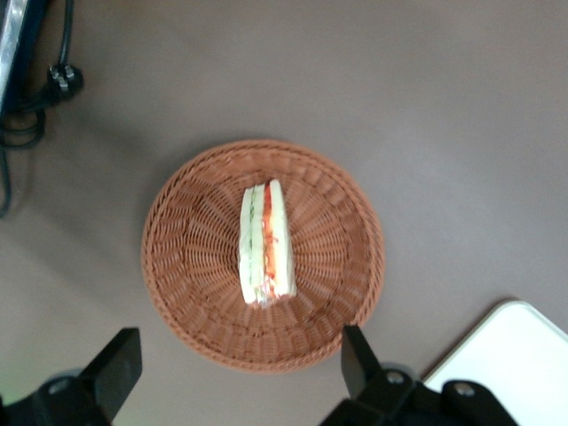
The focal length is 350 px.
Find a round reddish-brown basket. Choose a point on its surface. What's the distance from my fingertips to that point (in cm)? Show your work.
Where the fingertips would meet: pixel (261, 327), depth: about 16.3 cm
Round reddish-brown basket: pixel (190, 241), depth: about 46.3 cm
Ahead = object depth - fingertip depth = 46.3 - 16.3 = 30.0 cm
Right of the fingertips: about -11.7 cm
Down from the fingertips: about -2.0 cm
Straight-line distance = sqrt(ahead^2 + right^2 + down^2) = sqrt(30.0^2 + (-11.7)^2 + (-2.0)^2) = 32.3 cm
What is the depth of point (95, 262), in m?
0.482
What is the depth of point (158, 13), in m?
0.424
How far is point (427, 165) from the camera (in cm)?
44.7
